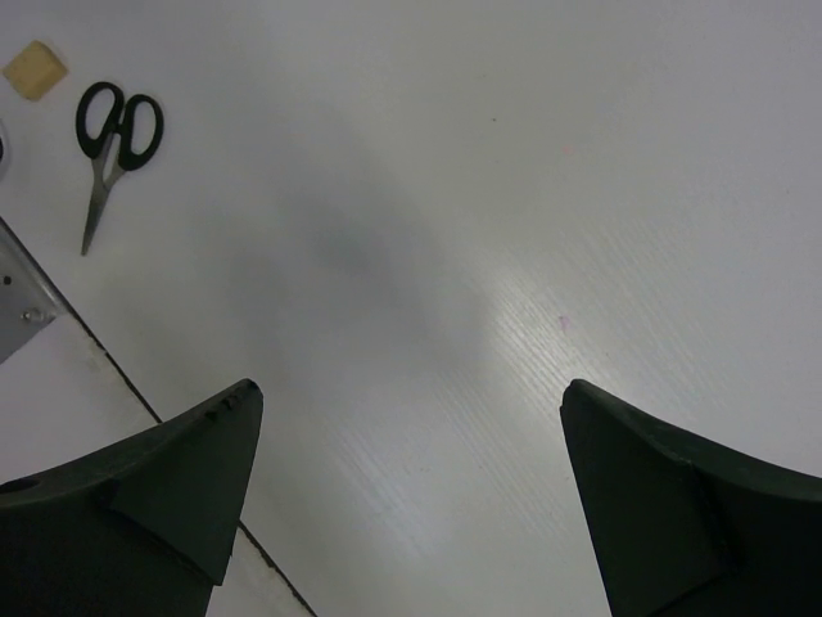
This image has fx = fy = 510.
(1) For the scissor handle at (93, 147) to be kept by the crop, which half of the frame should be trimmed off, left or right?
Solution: right
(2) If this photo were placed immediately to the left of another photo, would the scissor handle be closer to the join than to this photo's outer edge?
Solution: no
